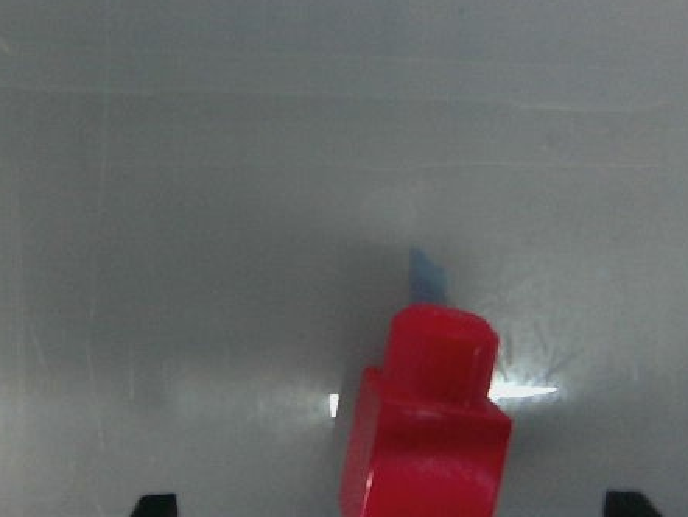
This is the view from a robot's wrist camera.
Q: Camera distance of the red block at (424,452)? Measure in meters.
A: 0.167m.
Q: Any idea how far the spot at (47,55) is from the red block at (424,452)? Measure in meters.
A: 0.135m.
Q: The spot at (386,508) is how far from the camera? Measure in meters.
A: 0.169m.
Q: Distance from the spot at (497,393) to the spot at (386,508)? Measure in meters.
A: 0.053m.
